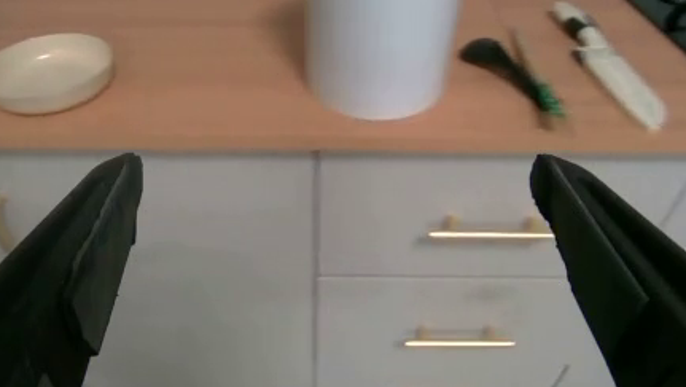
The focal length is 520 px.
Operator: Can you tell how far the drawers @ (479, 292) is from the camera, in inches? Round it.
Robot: approx. 26in
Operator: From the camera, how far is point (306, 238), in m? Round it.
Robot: approx. 0.58m
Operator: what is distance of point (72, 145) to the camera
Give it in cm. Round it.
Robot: approx. 46cm
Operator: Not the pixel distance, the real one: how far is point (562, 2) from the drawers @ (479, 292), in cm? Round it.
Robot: approx. 38cm
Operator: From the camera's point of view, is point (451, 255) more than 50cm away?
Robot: yes
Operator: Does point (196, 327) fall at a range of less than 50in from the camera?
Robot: yes
